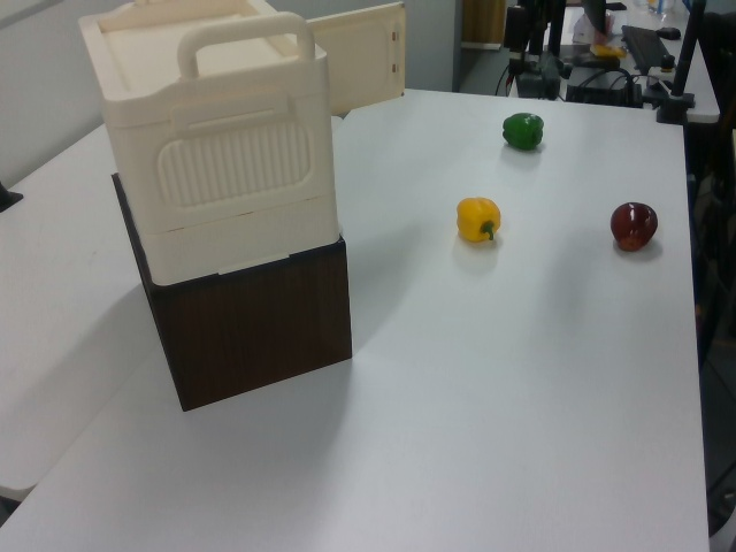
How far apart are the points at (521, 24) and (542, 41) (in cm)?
12.9
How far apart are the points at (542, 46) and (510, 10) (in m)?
0.142
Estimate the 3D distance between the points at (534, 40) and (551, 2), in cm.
6.2
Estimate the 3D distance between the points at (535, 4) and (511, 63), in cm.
9.1
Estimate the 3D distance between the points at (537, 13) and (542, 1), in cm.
3.6
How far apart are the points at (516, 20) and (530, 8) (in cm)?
3.6
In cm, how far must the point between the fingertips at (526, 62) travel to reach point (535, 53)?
4.3
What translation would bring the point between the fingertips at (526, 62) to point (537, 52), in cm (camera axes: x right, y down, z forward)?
2.5, -2.5, 2.6
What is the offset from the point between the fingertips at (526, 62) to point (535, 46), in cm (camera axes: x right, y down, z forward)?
2.0, -3.3, 2.3
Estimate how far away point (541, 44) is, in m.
1.136
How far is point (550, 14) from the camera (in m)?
1.122
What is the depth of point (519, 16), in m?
1.016
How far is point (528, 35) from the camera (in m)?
1.050
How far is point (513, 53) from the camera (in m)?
1.063
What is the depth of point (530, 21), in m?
1.052
